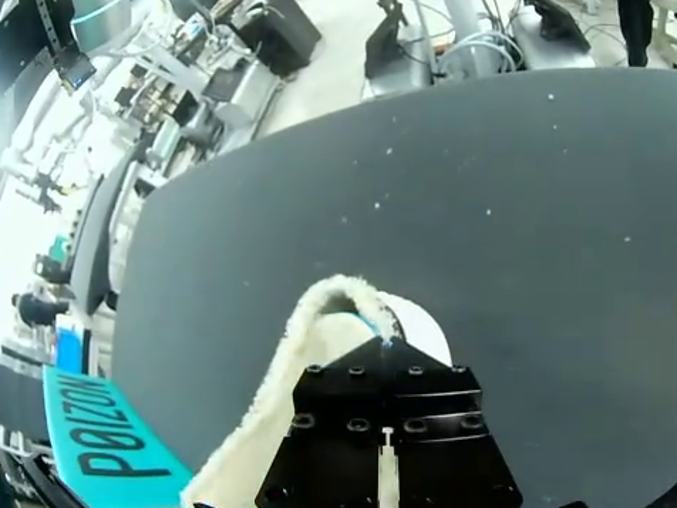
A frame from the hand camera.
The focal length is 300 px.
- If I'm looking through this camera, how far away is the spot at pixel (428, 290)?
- 16.1 cm
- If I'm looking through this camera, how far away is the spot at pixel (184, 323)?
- 29.3 cm
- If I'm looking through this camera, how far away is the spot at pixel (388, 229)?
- 18.7 cm
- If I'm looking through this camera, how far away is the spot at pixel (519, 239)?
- 13.9 cm
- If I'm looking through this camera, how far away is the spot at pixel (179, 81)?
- 158.3 cm
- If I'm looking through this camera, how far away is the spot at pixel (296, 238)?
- 23.1 cm
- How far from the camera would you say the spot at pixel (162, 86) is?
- 282.7 cm
